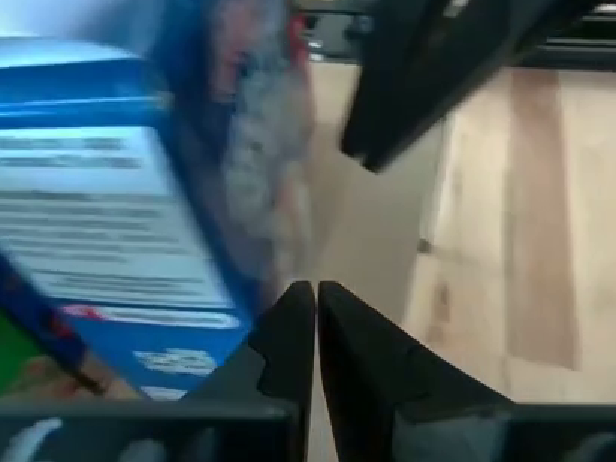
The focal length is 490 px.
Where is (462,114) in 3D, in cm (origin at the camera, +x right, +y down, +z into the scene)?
(13.9, -10.6, 44.6)

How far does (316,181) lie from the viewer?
207 mm

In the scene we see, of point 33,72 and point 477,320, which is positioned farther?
point 477,320

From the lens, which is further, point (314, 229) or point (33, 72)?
point (314, 229)

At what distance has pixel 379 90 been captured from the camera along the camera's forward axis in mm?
101

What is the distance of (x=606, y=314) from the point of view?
12.37 inches

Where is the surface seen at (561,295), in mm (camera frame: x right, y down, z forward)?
(164, 41, 325)

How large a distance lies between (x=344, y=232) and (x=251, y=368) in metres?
0.126

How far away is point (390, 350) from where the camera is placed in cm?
7.4

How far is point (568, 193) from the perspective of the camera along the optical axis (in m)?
0.377

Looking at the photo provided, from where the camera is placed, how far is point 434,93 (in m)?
0.099

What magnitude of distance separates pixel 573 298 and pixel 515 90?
222mm

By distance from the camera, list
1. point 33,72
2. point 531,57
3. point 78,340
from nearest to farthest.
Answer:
1. point 33,72
2. point 78,340
3. point 531,57

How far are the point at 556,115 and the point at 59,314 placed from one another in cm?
43.6

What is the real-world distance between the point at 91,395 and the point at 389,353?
0.334 ft

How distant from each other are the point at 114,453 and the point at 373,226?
15.9 cm

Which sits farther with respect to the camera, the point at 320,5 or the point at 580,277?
the point at 320,5

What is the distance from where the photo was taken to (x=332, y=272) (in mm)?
177

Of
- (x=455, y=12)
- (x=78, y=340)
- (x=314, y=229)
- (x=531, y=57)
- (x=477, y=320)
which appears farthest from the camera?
(x=531, y=57)

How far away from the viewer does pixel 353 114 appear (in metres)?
0.103

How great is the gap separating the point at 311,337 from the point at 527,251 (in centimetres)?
30.9

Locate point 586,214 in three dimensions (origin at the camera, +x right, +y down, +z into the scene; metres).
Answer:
(0.202, -0.012, 0.363)

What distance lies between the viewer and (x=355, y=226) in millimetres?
190
